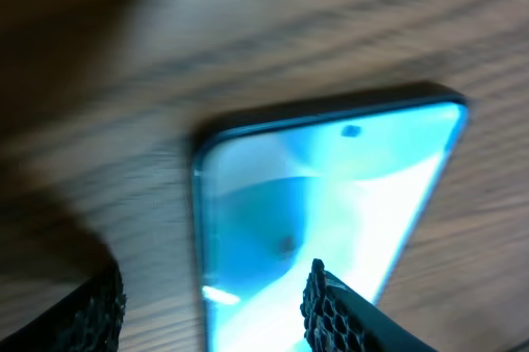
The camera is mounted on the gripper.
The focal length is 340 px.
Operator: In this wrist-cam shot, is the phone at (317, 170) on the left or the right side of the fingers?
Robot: Right.
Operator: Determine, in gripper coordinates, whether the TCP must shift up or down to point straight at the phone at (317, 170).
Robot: Up.
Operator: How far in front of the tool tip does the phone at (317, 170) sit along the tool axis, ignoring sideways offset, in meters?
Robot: Roughly 0.007 meters.
